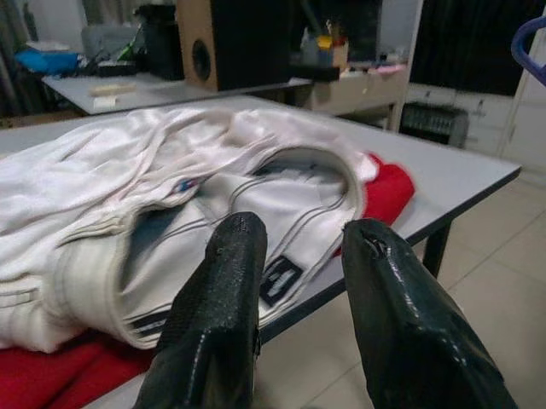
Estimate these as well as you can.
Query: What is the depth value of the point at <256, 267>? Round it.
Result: 0.08 meters.
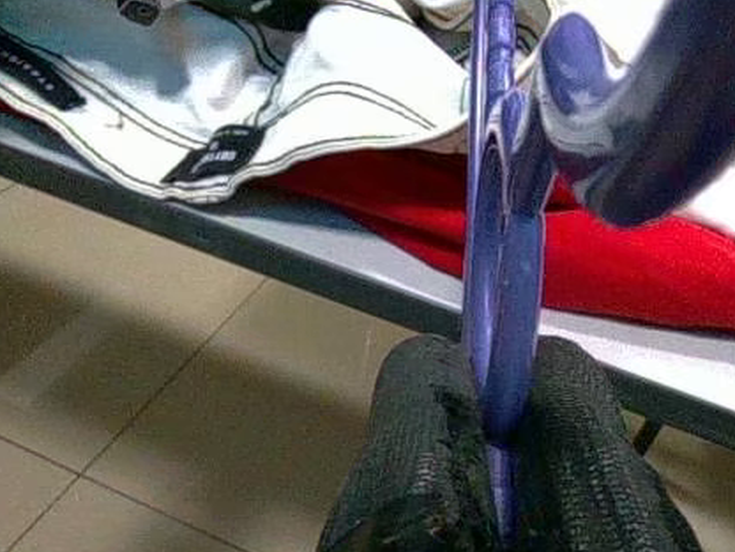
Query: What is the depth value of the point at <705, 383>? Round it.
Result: 0.23 meters.
